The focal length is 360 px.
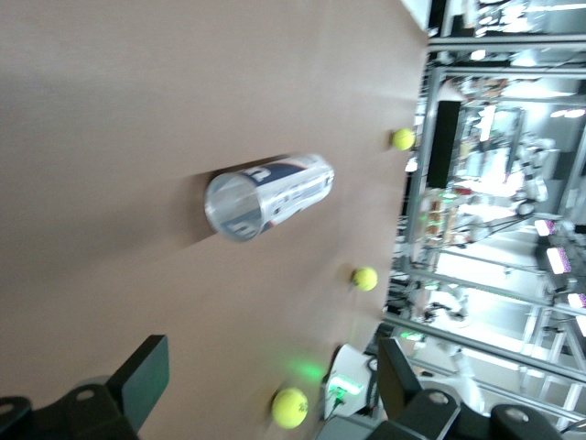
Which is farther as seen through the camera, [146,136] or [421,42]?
[421,42]

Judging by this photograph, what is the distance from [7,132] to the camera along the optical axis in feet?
0.71

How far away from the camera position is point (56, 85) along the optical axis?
234 mm

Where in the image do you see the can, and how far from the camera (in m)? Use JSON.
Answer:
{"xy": [269, 194], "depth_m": 0.381}

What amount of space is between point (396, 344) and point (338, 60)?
60.7 cm

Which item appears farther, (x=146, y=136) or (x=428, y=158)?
(x=428, y=158)

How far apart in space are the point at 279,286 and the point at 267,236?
113 millimetres

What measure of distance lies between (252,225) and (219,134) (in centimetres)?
10.8

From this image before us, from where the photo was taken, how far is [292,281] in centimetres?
65.0

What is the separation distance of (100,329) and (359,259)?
0.84 m

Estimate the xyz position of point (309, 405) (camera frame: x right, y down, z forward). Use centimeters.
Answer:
(3.6, 46.9, 91.2)

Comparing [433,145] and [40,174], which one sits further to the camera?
[433,145]

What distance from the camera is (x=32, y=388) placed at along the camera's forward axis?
26.0 cm

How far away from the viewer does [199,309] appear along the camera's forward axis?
418mm

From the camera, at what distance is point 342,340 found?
108.6cm

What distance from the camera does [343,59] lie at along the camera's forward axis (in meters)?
0.66

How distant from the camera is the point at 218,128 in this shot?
39.0cm

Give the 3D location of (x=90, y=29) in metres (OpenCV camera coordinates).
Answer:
(-0.144, -0.136, 0.246)
